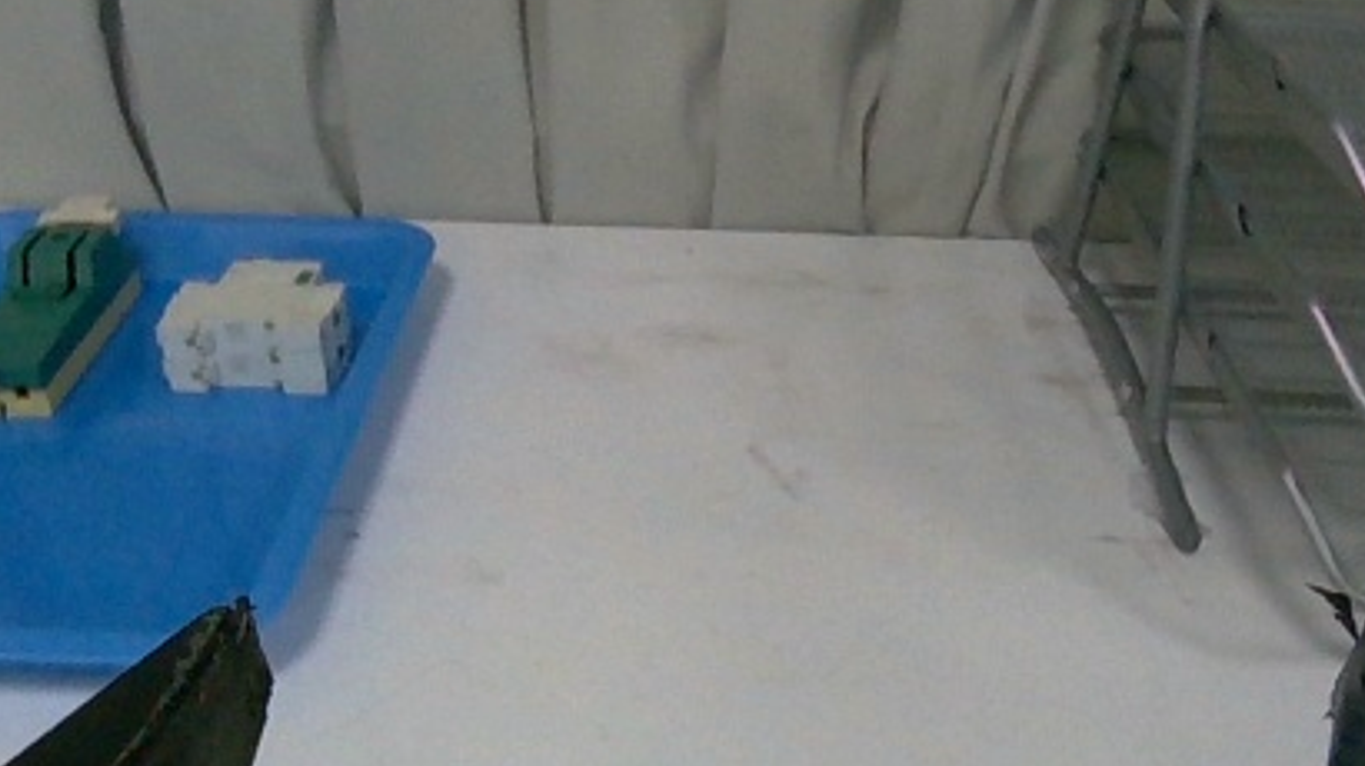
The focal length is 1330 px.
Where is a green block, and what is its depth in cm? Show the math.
Location: (44, 324)
Endpoints: (0, 291), (97, 356)
Apparent span = √((97 − 0)² + (356 − 291)²) = 117 px
Actual span ≈ 5.6 cm
Distance from the camera = focal length × actual span ÷ apparent span = 1330 × 5.6 ÷ 117 = 63.7 cm
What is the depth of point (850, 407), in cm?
61.0
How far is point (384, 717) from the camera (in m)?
0.442
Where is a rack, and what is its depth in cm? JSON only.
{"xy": [1193, 188], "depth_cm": 54.1}
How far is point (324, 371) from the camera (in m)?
0.604
